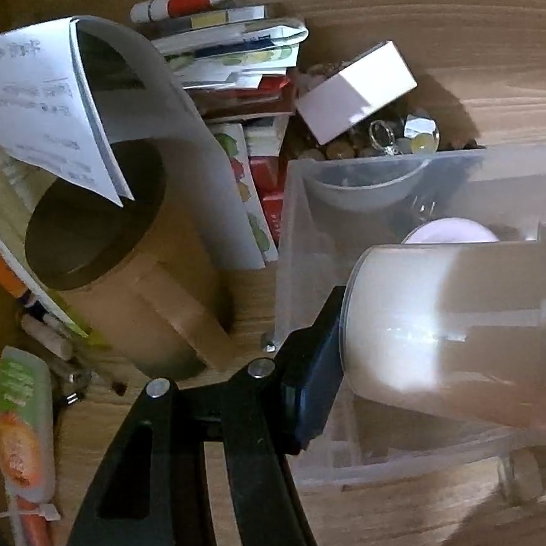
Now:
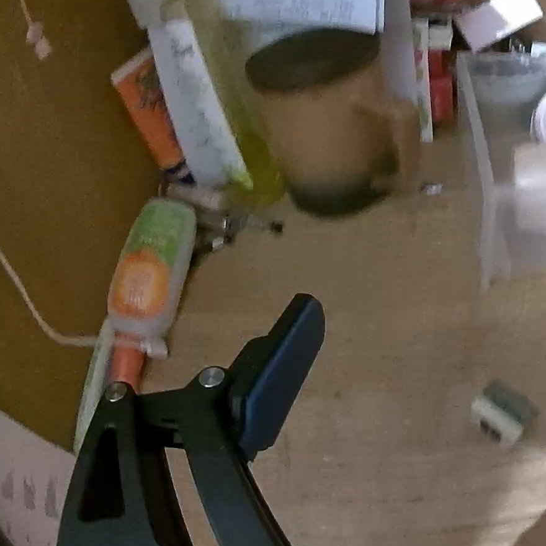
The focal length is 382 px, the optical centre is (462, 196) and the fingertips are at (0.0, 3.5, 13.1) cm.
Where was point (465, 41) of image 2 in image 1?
[309, 132]
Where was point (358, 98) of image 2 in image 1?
[138, 286]
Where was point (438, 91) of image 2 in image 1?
[274, 206]
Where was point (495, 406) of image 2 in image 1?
out of view
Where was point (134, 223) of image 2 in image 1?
out of view
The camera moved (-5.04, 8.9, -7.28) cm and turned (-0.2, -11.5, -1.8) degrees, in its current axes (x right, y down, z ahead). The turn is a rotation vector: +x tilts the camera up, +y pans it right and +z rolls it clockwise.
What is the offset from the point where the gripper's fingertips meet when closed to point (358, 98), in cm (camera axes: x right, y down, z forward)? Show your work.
Same point in image 1: (138, 286)
Lens distortion: too large to triangulate
Estimated depth ≈ 20.8 cm
Right of the camera ≈ -6.0 cm
Down from the camera ≈ -5.6 cm
From the fingertips = (right, down, depth) - fingertips = (-6.0, -5.6, 20.8) - (0.0, 3.5, 13.1) = (-6.0, -9.1, 7.7) cm
Between the fingers? no
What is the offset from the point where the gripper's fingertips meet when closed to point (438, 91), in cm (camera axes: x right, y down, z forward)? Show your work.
Same point in image 1: (274, 206)
Lens distortion: significant, but it mostly cancels in the depth
With the camera's turn undone = (274, 206) rotated by (0.2, 11.5, 1.8) degrees = (362, 200)
Shift in y = 200 - 91 = 109 px
Pixels from centre = 200 - 196 = 4 px
Depth = (focal length * move down - pixels from centre * move ahead) / shift = (382 * 8.9 - 4 * (-7.28)) / 109 = (3399.8 - (-29.12)) / 109 = 3428.92 / 109 = 31.5 cm
Right of the camera ≈ -2.0 cm
Down from the camera ≈ -8.9 cm
From the fingertips = (right, down, depth) - fingertips = (-2.0, -8.9, 31.5) - (0.0, 3.5, 13.1) = (-2.0, -12.4, 18.4) cm
Between the fingers? no
